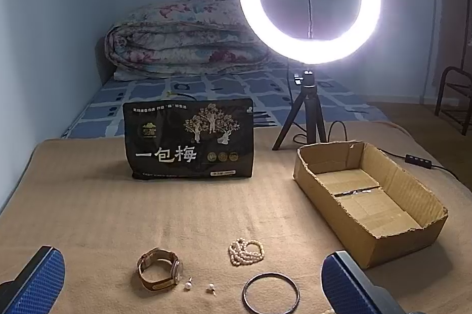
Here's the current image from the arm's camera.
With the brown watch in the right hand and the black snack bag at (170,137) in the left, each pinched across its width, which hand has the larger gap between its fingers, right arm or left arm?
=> Left arm
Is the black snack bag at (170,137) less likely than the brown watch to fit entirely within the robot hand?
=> Yes
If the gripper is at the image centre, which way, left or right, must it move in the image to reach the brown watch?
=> Left
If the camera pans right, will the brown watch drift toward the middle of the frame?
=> No
